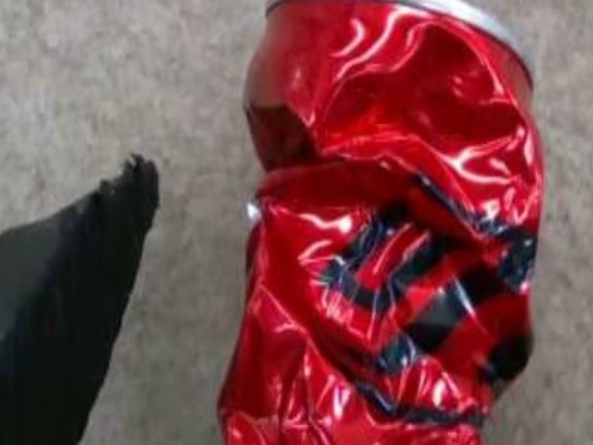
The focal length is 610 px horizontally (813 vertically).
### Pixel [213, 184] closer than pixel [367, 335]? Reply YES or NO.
NO

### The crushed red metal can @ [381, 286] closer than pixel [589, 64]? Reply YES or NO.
YES

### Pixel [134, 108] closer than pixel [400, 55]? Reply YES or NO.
NO

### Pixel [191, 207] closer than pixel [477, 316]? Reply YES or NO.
NO

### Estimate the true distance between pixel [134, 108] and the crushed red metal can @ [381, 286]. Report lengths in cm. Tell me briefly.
About 8.0 cm, straight-line.

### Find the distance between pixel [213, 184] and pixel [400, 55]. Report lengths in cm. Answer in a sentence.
It's about 5.7 cm.

